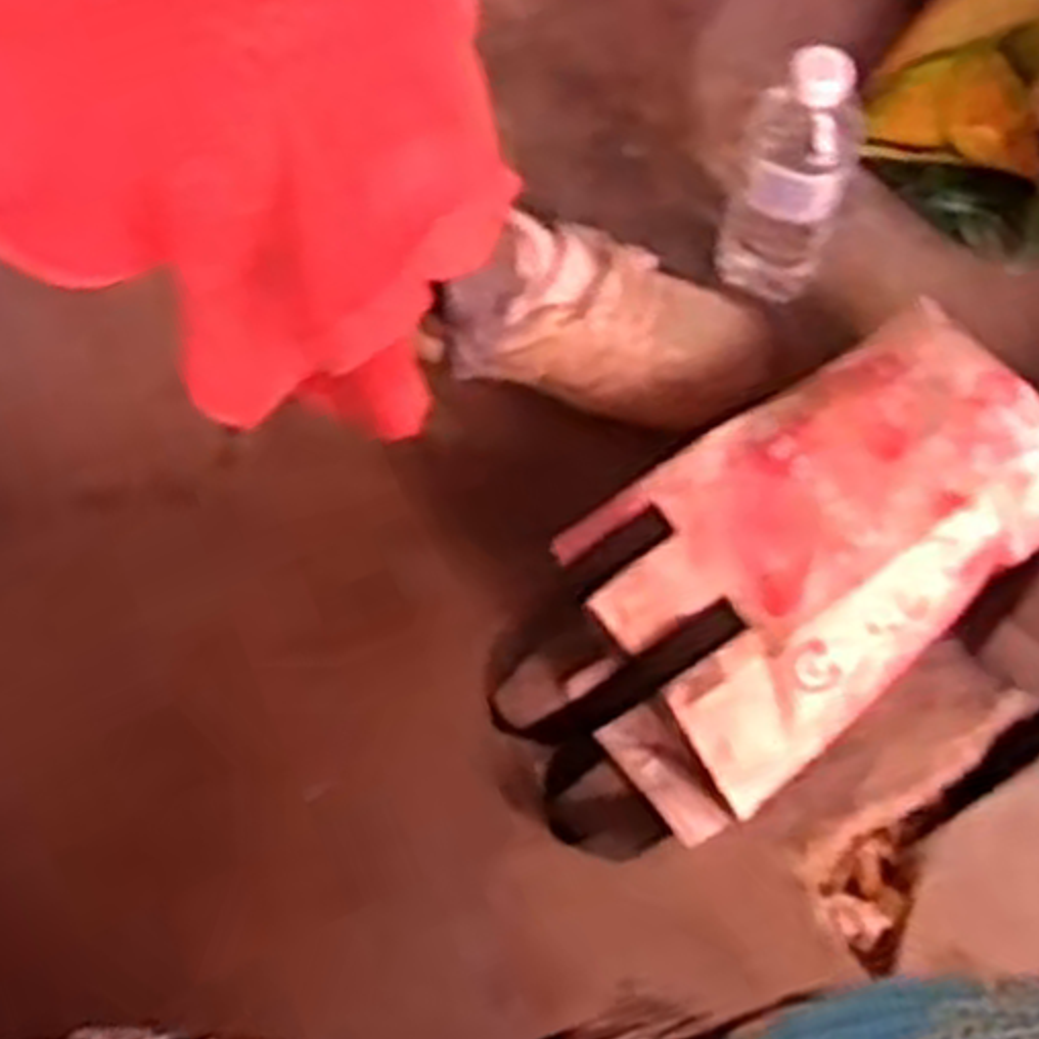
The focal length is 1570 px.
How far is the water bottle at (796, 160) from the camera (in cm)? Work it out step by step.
Edges: (835, 48), (752, 298)
Physical size ≈ 16.3 cm
Size in the image = sqrt((835 - 752)^2 + (298 - 48)^2) = 263 px
Distance = focal length * physical size / size in the image = 1570 * 16.3 / 263 = 97.3 cm
